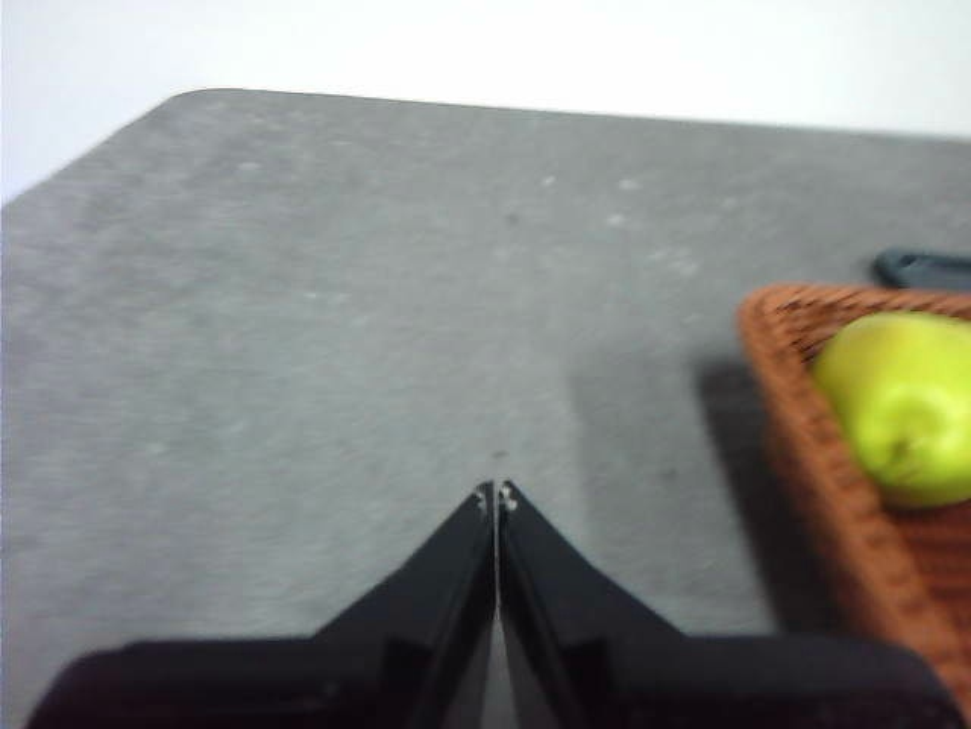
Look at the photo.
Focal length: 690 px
1. Seen from the wrist camera, should the robot steer its gripper left or right to retreat from the green pear-like fruit at pixel (891,372)?
left
2. Does the left side of the frame lie nearer to the brown wicker basket at pixel (898,565) than the right side does?
no
3. From the point of view of a person staring straight into this camera, is the brown wicker basket at pixel (898,565) toward their left or right?
left
4. Counting everything to the gripper's left as seen by the camera, is the green pear-like fruit at pixel (891,372) one of the things counted?
no
